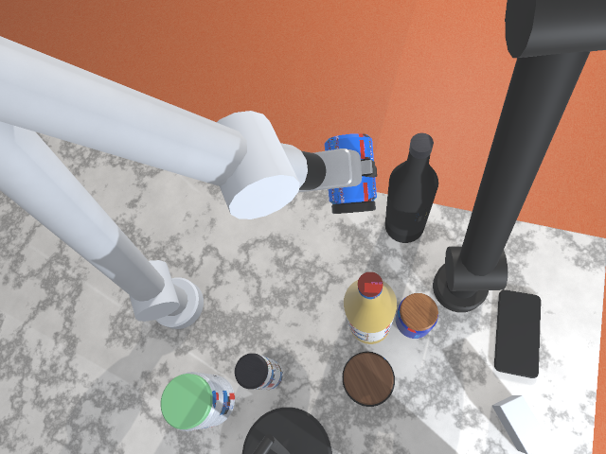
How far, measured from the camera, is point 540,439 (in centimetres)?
65.4

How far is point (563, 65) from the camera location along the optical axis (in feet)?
1.180

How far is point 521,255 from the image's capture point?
80.5 centimetres

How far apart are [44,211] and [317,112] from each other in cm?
140.1

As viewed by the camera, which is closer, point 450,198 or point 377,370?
point 377,370

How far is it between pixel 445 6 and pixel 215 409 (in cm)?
180.5

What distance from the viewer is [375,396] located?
0.626 meters

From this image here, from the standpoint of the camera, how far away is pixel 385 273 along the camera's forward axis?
0.828 meters

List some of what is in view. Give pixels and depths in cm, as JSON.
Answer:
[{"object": "jar", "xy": [417, 315], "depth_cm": 69.7}, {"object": "can", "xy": [258, 372], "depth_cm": 66.5}, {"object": "bottle", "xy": [369, 308], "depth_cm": 57.7}]

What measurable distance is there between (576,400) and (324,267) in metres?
0.472

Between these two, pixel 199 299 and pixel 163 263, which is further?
pixel 199 299

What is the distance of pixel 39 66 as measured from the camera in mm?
296

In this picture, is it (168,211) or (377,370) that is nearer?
(377,370)

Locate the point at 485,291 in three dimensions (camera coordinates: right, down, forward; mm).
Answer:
(316, 112, 757)

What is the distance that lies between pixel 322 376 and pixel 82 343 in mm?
478

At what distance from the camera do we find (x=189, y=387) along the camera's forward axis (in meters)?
0.677

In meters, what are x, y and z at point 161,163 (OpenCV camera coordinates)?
(-0.118, -0.053, 0.365)

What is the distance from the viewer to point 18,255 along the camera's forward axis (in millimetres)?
955
